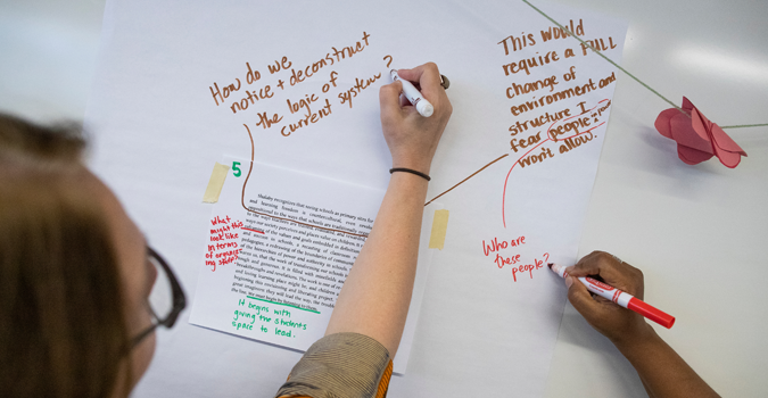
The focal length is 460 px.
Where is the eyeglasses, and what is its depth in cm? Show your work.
Location: (163, 297)
Opposite edges: (159, 325), (164, 259)
Span in pixels = sqrt((164 - 159)**2 + (325 - 259)**2) = 66 px
True span ~ 5.5 cm
Depth = focal length * true span / span in pixels = 460 * 5.5 / 66 = 38.3 cm
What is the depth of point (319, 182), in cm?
40.1
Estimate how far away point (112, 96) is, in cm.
39.9
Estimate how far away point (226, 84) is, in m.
0.404
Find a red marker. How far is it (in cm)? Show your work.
Location: (620, 298)
Opposite edges: (547, 264), (674, 323)
Span in pixels = sqrt((674 - 547)**2 + (323 - 264)**2) = 140 px
True span ~ 10.7 cm
Depth = focal length * true span / span in pixels = 460 * 10.7 / 140 = 35.2 cm
